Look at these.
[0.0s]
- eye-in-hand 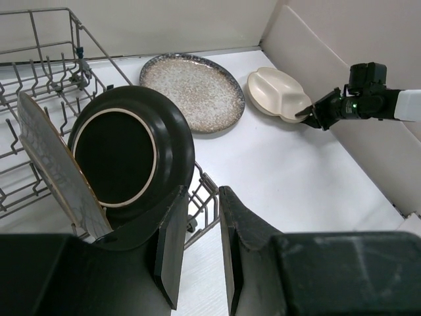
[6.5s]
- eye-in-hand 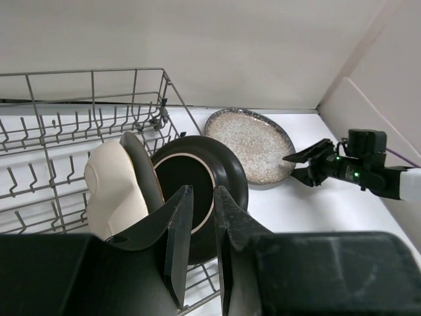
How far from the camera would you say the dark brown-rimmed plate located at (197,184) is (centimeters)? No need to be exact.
41 cm
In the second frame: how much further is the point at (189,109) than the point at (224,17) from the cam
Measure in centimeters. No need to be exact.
17 cm
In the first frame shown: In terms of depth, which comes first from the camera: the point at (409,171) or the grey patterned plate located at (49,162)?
the grey patterned plate located at (49,162)
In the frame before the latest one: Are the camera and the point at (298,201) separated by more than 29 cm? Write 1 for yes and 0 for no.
1
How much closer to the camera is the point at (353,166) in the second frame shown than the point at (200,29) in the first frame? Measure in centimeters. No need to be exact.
18 cm
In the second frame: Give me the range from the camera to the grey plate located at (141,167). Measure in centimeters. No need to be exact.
31 cm
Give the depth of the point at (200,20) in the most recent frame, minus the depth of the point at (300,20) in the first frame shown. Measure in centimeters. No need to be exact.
-23 cm
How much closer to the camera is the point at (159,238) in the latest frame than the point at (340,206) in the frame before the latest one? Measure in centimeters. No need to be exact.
57 cm
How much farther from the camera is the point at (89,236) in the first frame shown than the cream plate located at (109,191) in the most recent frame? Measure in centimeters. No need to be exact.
8 cm
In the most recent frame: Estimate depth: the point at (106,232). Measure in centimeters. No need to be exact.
32 cm
